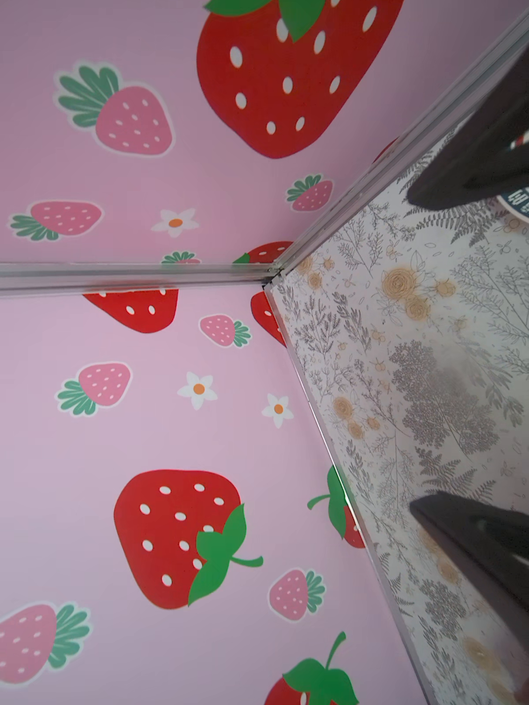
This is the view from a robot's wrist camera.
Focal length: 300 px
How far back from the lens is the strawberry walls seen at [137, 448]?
about 42.6 cm
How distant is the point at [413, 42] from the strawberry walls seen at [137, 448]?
about 54.9 cm
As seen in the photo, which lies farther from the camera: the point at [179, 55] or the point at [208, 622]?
the point at [208, 622]
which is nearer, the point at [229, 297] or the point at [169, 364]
the point at [169, 364]
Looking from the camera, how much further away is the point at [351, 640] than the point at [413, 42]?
about 19.7 cm
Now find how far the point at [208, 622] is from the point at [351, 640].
about 24.0 cm
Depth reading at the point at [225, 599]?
about 41.7 cm
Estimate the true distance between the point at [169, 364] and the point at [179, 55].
about 37.2 cm
